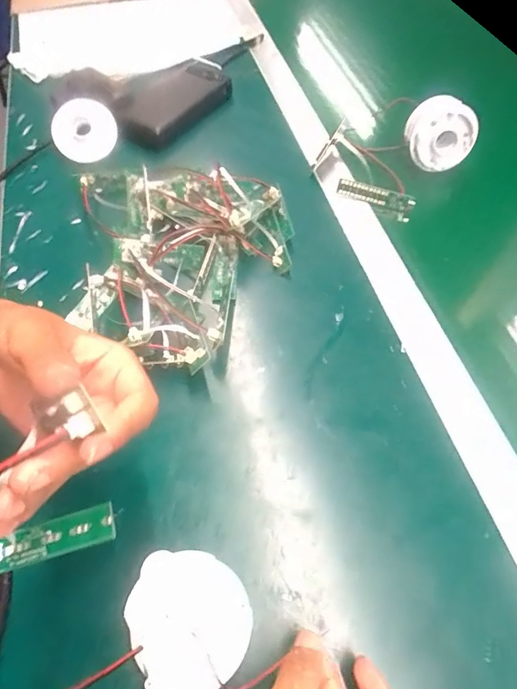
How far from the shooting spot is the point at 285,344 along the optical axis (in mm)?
400

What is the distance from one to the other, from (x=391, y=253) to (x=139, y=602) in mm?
383

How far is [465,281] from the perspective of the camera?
1066mm

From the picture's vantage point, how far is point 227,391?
381mm

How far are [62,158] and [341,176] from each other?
32.2cm

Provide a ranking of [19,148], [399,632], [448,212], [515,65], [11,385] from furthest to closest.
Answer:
1. [448,212]
2. [19,148]
3. [515,65]
4. [399,632]
5. [11,385]

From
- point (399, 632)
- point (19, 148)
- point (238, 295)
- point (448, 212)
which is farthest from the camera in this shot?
point (448, 212)

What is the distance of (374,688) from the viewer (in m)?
0.24

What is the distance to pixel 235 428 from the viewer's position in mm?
361

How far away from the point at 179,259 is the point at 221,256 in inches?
1.61

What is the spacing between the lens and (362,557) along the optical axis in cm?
31.0

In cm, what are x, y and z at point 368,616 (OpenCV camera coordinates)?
(7.0, 17.4, 29.1)

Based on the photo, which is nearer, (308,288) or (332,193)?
(308,288)

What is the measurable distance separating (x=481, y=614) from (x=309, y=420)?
6.59 inches

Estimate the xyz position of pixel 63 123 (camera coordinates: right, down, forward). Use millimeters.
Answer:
(-224, -254, 523)

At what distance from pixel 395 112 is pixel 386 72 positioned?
0.12 metres

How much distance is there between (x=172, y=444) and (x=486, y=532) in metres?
0.23

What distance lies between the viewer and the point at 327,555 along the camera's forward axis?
310 millimetres

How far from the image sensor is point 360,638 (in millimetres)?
284

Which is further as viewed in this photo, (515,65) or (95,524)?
(515,65)

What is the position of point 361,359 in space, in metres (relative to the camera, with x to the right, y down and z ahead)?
(0.089, 0.013, 0.393)

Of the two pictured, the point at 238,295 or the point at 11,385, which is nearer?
the point at 11,385

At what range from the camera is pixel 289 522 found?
0.32 metres
